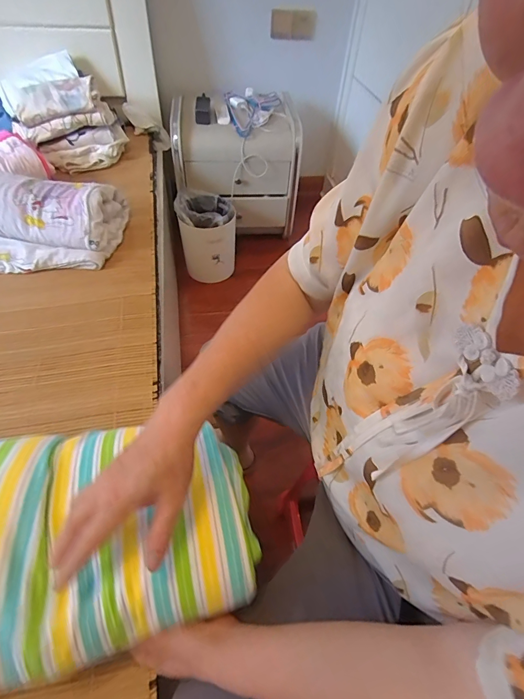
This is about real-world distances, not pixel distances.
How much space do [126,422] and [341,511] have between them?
413 mm

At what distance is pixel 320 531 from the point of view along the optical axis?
459 millimetres

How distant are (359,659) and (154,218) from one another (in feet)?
3.502

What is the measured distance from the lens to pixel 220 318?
4.492ft

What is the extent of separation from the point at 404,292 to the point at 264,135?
4.438 ft

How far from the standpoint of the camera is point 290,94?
1646mm

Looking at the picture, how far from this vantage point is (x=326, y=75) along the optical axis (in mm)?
1652

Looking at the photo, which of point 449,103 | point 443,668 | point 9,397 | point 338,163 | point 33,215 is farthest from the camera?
point 338,163

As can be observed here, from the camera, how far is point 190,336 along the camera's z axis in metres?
1.301

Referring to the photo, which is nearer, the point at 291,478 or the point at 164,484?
the point at 164,484

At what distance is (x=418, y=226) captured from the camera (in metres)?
0.255

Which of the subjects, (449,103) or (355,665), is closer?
(449,103)

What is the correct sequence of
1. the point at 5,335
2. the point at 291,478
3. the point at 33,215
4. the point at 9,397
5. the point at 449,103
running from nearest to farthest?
the point at 449,103
the point at 9,397
the point at 5,335
the point at 33,215
the point at 291,478

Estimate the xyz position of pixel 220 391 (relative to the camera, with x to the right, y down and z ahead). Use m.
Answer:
(-0.039, 0.040, 0.351)

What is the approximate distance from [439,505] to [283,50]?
187.1 cm

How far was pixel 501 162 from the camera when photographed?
69 millimetres

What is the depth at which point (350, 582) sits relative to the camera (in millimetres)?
404

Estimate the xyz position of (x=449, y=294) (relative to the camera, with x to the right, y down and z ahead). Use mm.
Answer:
(122, -36, 240)

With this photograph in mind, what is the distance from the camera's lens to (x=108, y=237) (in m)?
0.891

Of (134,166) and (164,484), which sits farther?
(134,166)

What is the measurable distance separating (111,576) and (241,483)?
6.44 inches

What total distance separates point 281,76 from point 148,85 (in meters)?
0.566

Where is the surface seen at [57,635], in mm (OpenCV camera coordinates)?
(-180, 252, 326)
